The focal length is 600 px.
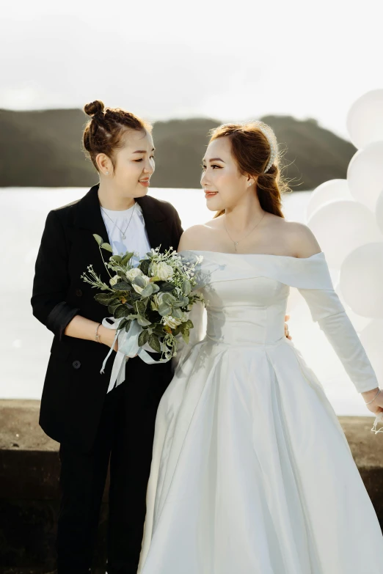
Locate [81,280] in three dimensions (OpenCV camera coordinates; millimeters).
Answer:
(-341, -20, 1838)

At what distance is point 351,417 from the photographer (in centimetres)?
269

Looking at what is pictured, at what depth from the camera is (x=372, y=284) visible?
228 centimetres

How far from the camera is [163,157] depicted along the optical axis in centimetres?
425

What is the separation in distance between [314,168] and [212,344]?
98.1 inches

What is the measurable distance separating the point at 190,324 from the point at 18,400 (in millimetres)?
1471

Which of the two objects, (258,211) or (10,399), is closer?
(258,211)

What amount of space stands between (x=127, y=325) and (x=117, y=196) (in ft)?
1.55

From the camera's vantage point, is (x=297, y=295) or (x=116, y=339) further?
(x=297, y=295)

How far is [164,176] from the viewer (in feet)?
14.1

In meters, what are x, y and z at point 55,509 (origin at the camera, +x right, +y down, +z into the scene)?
(-0.54, 0.89, 2.38)

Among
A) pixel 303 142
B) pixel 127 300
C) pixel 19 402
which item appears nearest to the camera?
pixel 127 300

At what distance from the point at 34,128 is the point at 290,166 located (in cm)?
189

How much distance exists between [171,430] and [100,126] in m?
0.97

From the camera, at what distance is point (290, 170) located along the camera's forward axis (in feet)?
14.4

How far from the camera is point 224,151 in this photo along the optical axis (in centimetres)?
192

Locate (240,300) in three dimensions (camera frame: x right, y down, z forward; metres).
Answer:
(0.15, 0.04, 1.88)

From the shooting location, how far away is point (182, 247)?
1.98 metres

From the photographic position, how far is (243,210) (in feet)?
6.56

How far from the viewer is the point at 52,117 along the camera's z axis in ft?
13.9

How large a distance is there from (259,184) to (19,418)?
1.47 metres

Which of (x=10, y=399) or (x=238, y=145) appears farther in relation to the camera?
(x=10, y=399)

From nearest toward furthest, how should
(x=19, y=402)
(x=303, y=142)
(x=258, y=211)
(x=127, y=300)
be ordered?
(x=127, y=300) → (x=258, y=211) → (x=19, y=402) → (x=303, y=142)
